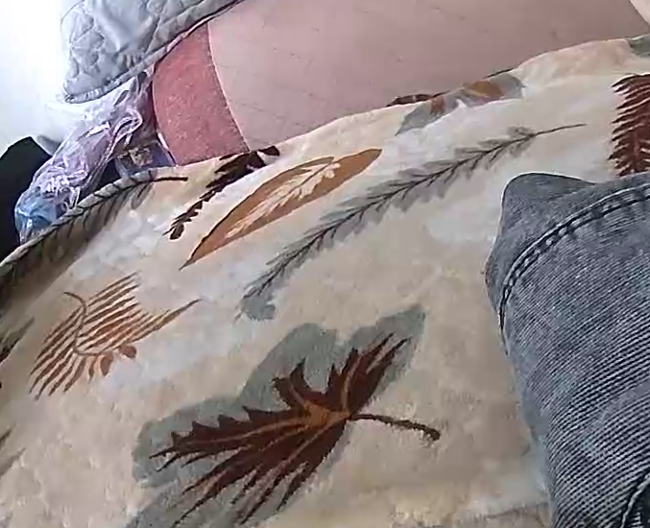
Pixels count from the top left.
The spot at 361,268 is how far from the camera?

327 millimeters

The spot at 93,510 or the spot at 569,344: which one is farther away from the camera?

the spot at 93,510

In terms of distance from the camera, by what margin does the spot at 358,524 exceed the spot at 613,308?

31 millimeters

Distance, the spot at 358,524 to the spot at 361,268?

177 millimeters

Q: distance between the spot at 613,308 and the spot at 568,298?

16 millimeters

